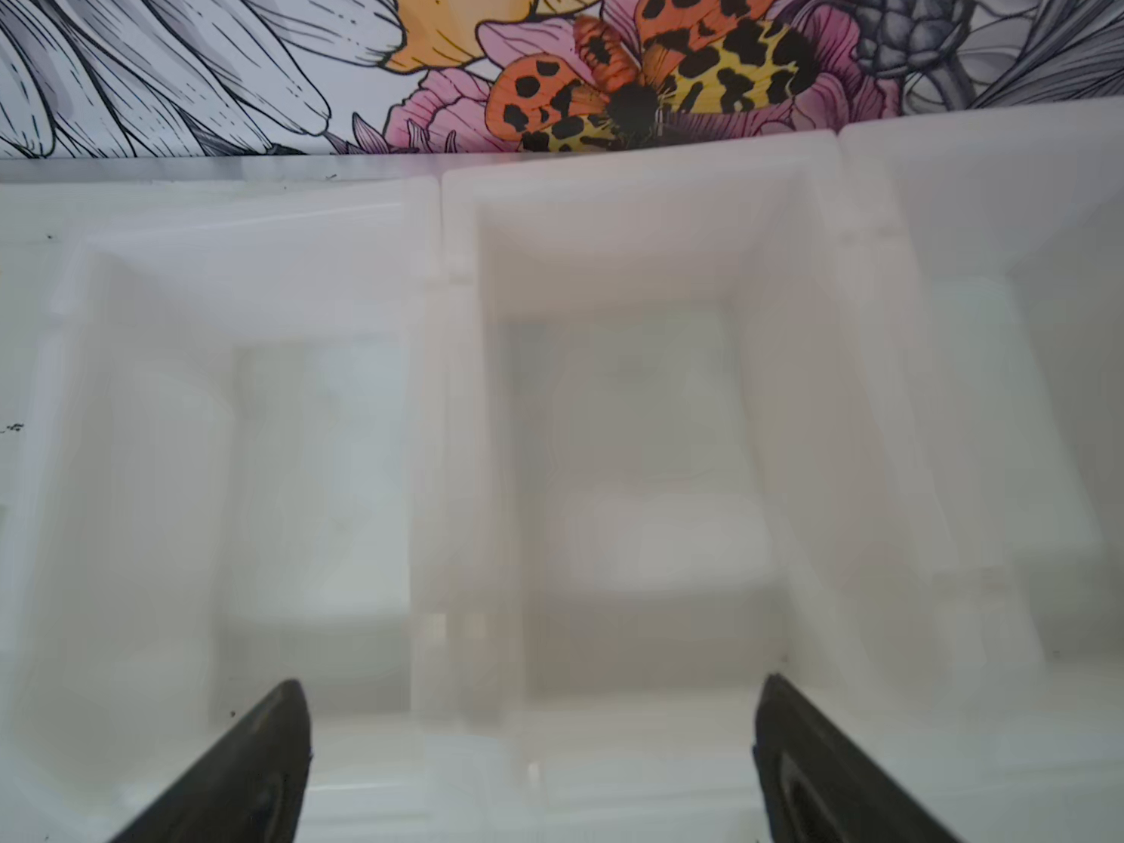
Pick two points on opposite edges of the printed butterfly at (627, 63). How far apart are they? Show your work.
Real size ≈ 12.4 cm
Edges: (487, 109), (763, 20)
Size in pixels = √((763 - 487)² + (109 - 20)²) = 290 px
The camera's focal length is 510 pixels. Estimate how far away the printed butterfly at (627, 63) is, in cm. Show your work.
Distance = focal length · real size / size in pixels = 510 · 12.4 / 290 = 21.8 cm
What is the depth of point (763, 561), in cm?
19.9
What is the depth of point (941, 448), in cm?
13.0
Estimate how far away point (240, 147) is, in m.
0.28
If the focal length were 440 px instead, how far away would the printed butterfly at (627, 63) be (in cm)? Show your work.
Distance = focal length · real size / size in pixels = 440 · 12.4 / 290 = 18.8 cm
